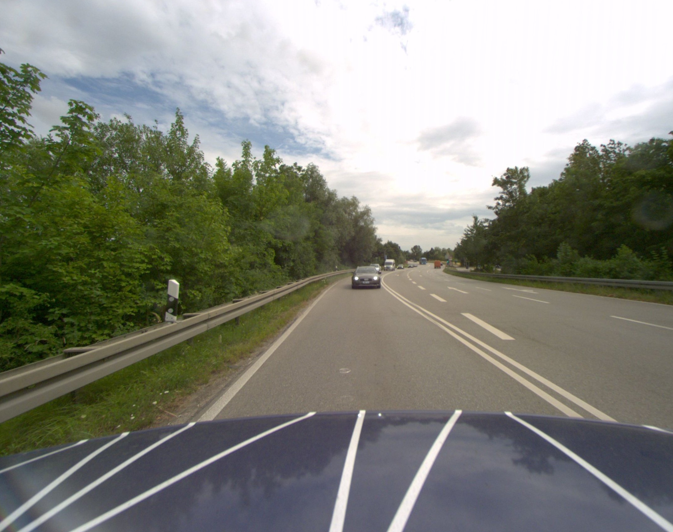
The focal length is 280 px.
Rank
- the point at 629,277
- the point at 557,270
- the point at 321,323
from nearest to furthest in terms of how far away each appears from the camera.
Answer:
the point at 321,323
the point at 629,277
the point at 557,270

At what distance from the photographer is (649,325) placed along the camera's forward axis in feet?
20.8

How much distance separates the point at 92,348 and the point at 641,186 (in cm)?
2796

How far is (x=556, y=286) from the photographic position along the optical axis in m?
15.7

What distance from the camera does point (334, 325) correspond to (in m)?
7.96

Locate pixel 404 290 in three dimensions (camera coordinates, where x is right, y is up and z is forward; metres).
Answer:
(4.18, -1.52, 16.88)

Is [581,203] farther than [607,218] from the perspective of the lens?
Yes

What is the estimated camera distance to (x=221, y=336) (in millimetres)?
6007

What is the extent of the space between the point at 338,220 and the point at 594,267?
103ft

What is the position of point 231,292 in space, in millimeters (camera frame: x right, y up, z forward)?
(-3571, -917, 10242)

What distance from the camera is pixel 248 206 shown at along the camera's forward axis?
44.8ft

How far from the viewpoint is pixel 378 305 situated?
11.3 metres

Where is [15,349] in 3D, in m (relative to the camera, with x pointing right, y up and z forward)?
(-4.40, -1.16, 4.36)

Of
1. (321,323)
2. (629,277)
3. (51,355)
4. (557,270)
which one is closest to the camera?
(51,355)

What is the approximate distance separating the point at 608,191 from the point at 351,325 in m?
26.3

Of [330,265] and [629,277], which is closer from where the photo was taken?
[629,277]

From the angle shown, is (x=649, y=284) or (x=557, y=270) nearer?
(x=649, y=284)

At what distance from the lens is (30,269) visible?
4.50 meters

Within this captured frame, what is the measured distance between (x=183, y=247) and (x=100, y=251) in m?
1.74

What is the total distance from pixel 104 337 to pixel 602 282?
62.6ft

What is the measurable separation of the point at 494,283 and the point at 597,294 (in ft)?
35.5

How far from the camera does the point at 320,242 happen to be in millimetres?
29647

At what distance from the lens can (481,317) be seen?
812 centimetres
